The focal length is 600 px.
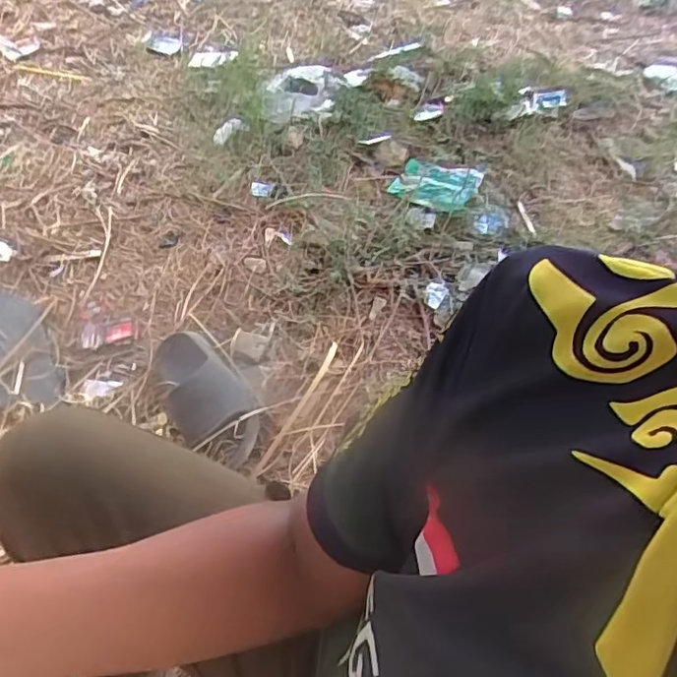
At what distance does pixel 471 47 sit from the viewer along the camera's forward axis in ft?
5.021

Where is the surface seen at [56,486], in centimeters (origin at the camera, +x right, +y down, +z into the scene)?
(-22.1, 11.6, 47.0)

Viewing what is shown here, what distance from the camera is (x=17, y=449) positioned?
475 mm

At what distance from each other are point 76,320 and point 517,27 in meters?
1.349

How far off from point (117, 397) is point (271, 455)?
0.289m

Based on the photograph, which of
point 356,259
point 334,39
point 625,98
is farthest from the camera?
point 334,39

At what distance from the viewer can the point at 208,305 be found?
1116mm

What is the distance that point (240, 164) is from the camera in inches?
51.90

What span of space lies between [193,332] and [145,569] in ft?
2.358

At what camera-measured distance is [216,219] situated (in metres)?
1.229

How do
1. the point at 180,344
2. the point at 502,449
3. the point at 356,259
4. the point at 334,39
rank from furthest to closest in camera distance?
the point at 334,39 → the point at 356,259 → the point at 180,344 → the point at 502,449

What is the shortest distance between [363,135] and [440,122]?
17.5 cm

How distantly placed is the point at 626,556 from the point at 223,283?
1.011 m

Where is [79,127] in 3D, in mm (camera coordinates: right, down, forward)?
(-621, -506, 1433)

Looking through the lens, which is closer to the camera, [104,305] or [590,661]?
[590,661]

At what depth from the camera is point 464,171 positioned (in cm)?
122.7

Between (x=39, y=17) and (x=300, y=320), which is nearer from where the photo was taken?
(x=300, y=320)

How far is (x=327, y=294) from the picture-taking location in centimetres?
108.5

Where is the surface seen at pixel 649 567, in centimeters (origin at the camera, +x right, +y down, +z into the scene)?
(9.8, 7.2, 18.8)

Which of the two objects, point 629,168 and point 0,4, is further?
point 0,4

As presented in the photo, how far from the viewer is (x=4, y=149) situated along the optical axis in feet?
4.625

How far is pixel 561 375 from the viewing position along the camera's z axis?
0.787 ft

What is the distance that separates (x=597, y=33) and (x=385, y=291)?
3.364ft
